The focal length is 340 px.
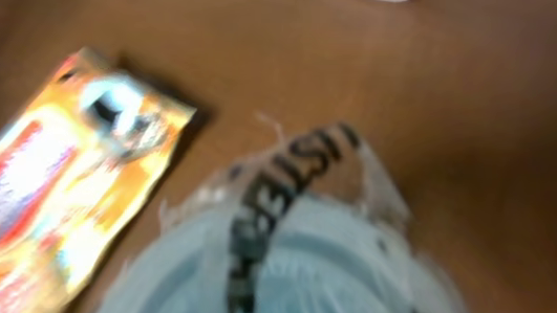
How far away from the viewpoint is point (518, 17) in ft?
0.718

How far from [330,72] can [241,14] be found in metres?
0.098

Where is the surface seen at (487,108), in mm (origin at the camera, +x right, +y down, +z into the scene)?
(124, -29, 208)

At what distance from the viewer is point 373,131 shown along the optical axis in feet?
0.727

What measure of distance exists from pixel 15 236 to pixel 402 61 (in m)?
0.284

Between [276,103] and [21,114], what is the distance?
0.177 meters

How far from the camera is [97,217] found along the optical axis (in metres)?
0.232

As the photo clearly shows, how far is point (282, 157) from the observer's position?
0.232m

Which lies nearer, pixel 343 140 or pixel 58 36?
pixel 343 140

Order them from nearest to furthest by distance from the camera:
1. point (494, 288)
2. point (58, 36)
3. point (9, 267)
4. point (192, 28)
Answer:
point (494, 288)
point (9, 267)
point (192, 28)
point (58, 36)

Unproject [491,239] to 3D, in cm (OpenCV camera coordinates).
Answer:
(11.3, 4.4, 18.8)

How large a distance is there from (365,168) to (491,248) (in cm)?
7.7

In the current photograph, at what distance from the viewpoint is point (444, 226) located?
19.6cm

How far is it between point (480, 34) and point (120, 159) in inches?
10.02

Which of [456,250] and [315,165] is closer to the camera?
[456,250]

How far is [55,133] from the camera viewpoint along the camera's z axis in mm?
220

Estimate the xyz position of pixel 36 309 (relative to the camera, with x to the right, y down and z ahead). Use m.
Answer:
(-0.157, 0.100, 0.214)

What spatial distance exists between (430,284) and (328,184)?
0.252 feet

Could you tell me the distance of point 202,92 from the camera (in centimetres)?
26.7

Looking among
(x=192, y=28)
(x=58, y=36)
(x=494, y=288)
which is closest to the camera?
(x=494, y=288)

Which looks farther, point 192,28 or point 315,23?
point 192,28

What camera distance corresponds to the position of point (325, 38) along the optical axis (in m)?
0.251

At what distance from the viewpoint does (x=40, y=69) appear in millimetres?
330
